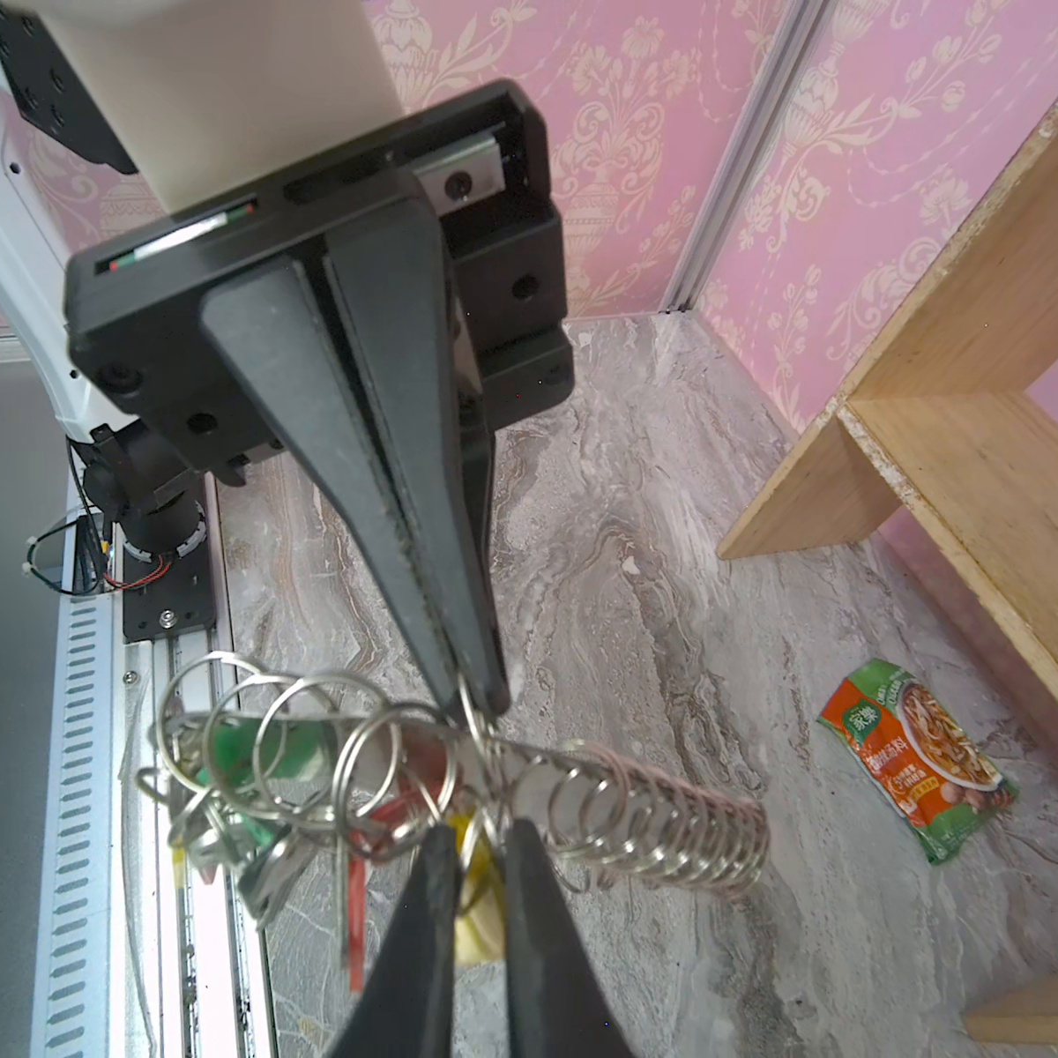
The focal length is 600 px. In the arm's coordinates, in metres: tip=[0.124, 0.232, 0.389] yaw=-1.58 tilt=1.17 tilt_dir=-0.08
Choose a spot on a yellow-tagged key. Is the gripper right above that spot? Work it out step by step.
Yellow-tagged key: pixel (478, 884)
Spot straight below the gripper: (371, 998)
Error right in the image ≈ 0.000 m
Error up in the image ≈ -0.005 m (as if seen from straight overhead; perspective puts the point's pixel above the landing spot)
Image right, in the arm's axes = (cos(yaw), sin(yaw)) = (cos(-1.58), sin(-1.58)) = (-0.009, -1.000)
Image up, in the arm's axes = (-sin(yaw), cos(yaw)) = (1.000, -0.009)
Move = error right × image right + error up × image up = 0.000 × (-0.009, -1.000) + (-0.005) × (1.000, -0.009) = (-0.005, 0.000) m
Goal = tip + move = (0.124, 0.232) + (-0.005, 0.000) = (0.119, 0.232) m
Length of the move = √((-0.005)² + 0.000²) = 0.005 m
Lined up (within 0.02 m)? 0.005 < 0.02, so yes
